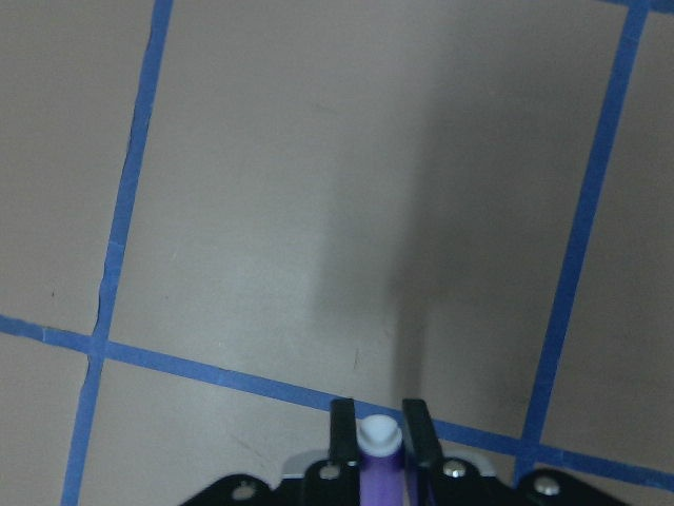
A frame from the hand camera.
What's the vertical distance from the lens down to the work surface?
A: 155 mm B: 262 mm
B: 262 mm
